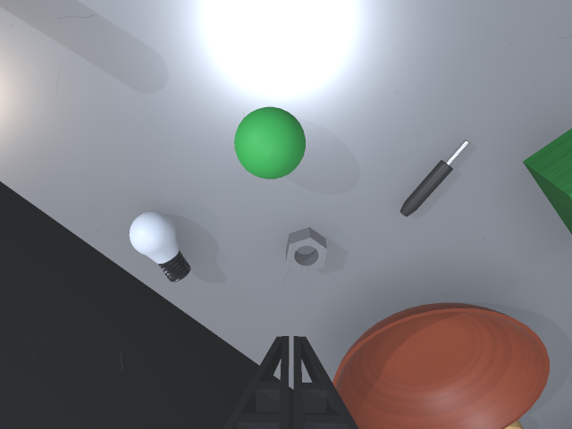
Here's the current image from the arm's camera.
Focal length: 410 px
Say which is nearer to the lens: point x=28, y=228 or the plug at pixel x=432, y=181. plug at pixel x=432, y=181
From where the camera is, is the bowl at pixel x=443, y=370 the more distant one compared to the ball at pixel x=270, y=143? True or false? true
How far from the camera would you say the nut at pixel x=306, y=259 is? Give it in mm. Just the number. 282
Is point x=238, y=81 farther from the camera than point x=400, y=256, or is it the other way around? point x=400, y=256
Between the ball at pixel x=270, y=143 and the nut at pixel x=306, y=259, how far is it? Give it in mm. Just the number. 104
